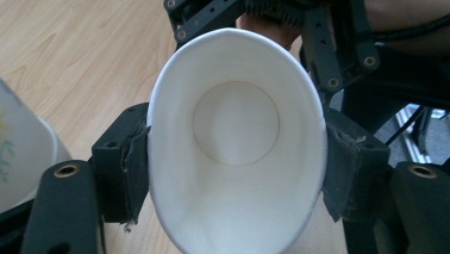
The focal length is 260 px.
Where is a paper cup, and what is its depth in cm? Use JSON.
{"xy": [235, 143], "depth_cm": 13.8}
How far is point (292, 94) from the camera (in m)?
0.10
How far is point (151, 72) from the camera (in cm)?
33.9
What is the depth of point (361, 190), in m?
0.08
